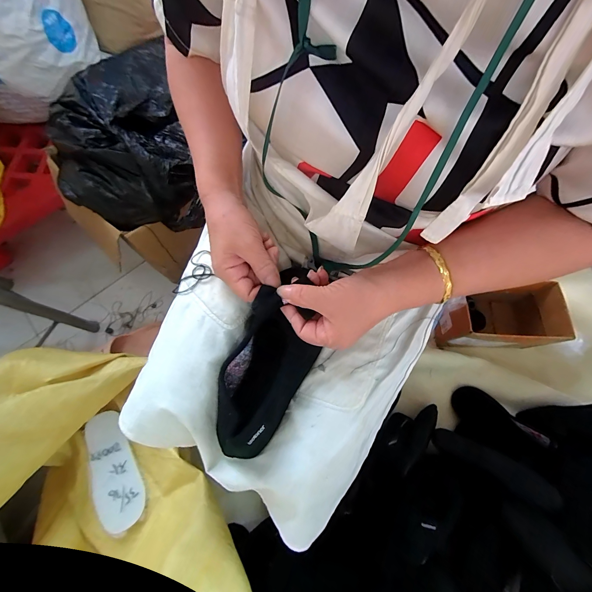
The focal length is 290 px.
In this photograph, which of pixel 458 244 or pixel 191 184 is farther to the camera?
pixel 191 184

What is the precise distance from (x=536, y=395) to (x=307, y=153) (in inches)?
32.06

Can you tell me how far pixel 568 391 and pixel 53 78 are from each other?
145.3 cm

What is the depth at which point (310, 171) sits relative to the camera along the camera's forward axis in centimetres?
28.2

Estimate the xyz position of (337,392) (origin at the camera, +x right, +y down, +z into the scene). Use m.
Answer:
(0.046, 0.109, 0.328)

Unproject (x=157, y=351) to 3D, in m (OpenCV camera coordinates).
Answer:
(-0.167, 0.067, 0.350)

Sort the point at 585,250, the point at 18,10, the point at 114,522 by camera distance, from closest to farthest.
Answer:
1. the point at 585,250
2. the point at 114,522
3. the point at 18,10

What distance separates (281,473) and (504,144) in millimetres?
341

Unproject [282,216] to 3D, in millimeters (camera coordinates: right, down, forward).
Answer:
(-17, -101, 370)

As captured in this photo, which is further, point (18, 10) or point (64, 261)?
point (64, 261)

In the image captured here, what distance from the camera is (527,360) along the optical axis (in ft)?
2.436

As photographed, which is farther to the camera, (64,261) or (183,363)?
(64,261)

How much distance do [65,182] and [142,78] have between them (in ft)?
0.863

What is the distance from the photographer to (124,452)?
0.540m

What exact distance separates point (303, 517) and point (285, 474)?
0.165ft

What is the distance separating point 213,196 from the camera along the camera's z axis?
310 mm

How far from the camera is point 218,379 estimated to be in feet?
1.092

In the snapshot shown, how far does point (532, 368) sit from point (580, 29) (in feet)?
2.728

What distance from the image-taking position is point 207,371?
1.076 feet

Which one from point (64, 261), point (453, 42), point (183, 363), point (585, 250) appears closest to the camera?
point (453, 42)

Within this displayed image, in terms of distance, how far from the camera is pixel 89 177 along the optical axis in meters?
0.561

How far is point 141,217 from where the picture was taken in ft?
1.877

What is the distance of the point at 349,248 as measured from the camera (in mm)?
301
